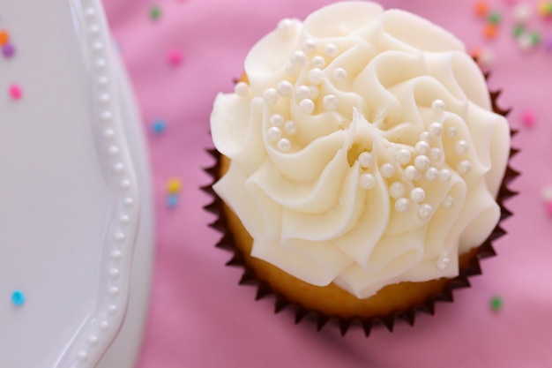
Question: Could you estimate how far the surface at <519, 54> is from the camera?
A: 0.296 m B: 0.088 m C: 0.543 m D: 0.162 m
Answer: A: 0.296 m

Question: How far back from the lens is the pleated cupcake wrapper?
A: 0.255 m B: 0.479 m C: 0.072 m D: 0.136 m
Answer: A: 0.255 m

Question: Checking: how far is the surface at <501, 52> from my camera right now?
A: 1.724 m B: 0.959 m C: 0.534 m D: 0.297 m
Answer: D: 0.297 m

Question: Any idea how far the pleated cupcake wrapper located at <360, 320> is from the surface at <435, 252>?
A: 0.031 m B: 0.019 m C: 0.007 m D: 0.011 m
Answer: A: 0.031 m

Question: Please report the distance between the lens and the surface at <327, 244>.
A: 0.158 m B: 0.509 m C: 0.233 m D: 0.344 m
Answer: C: 0.233 m

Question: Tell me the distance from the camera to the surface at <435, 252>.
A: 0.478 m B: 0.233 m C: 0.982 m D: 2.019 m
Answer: B: 0.233 m

